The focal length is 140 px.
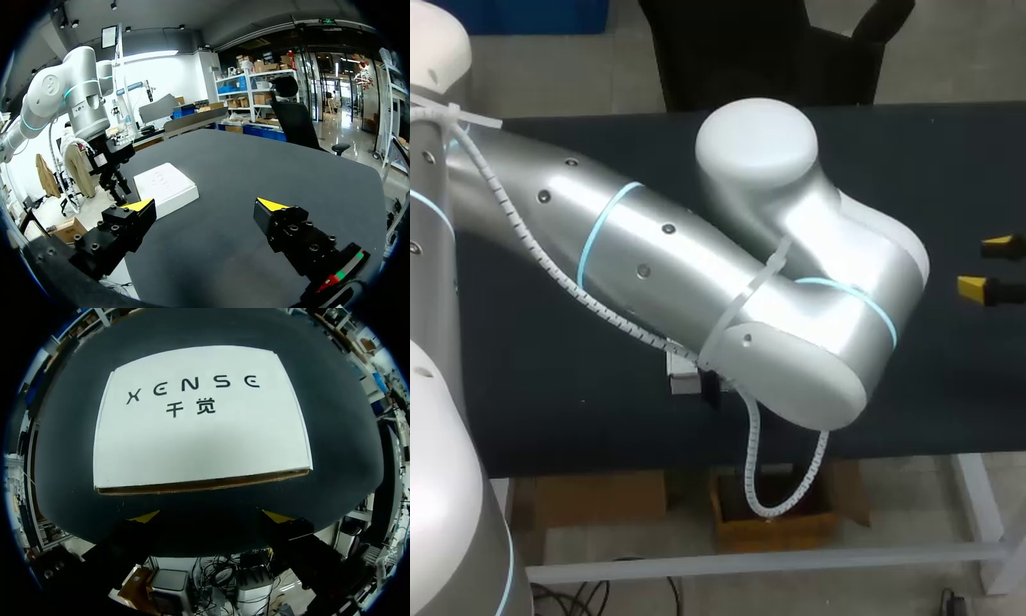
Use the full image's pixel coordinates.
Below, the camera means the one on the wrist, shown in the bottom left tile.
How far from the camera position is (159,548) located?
0.126 metres

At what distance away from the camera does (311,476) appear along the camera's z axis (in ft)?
0.445

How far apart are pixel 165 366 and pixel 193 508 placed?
5.59 inches

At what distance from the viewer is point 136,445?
91 mm

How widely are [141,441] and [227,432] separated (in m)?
0.065

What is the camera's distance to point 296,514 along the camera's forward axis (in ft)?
0.433

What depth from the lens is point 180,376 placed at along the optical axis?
0.310ft

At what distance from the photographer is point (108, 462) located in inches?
3.54

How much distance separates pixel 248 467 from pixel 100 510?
0.186 m

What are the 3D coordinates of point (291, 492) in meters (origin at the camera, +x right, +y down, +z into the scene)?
(0.092, 0.030, 0.134)

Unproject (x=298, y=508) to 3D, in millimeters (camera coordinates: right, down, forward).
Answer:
(105, 49, 132)

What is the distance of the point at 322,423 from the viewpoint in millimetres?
142

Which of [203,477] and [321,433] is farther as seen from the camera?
[321,433]

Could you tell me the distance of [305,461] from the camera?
0.095 meters

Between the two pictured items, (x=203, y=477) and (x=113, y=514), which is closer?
(x=203, y=477)

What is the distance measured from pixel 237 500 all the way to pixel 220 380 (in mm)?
113
